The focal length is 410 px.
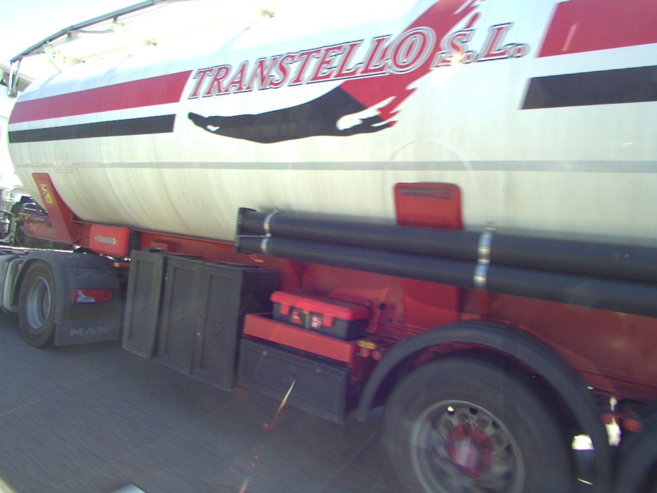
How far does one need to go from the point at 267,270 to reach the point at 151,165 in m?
1.51

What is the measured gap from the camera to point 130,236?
4.95 metres

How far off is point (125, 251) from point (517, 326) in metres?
4.40

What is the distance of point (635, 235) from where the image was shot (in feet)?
6.43

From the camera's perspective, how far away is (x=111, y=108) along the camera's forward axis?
14.0ft

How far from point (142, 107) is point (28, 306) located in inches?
114

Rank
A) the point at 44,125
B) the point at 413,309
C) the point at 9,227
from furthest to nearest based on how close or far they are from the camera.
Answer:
1. the point at 9,227
2. the point at 44,125
3. the point at 413,309

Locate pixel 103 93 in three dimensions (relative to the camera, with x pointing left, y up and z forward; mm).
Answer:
(2346, 1540, 4408)

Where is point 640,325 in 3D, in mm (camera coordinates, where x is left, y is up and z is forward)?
(-1712, -418, 2132)

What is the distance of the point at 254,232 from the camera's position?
11.9 feet

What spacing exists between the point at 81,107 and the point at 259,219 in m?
2.73

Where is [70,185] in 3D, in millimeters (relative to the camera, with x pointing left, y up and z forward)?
(3088, 698, 5044)

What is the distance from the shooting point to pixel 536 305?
7.53 ft

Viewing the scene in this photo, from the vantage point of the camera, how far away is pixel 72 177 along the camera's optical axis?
191 inches

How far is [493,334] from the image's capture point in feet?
8.37

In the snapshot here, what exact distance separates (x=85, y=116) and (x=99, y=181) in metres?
0.68

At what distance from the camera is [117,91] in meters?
4.29

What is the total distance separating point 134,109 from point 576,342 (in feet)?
13.6

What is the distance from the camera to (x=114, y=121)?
13.6 ft

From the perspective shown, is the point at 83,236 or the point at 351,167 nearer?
the point at 351,167

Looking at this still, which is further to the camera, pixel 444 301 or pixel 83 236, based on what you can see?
pixel 83 236

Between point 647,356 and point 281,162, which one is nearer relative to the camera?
point 647,356

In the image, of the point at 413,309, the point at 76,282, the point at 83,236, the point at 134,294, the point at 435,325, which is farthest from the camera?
the point at 83,236
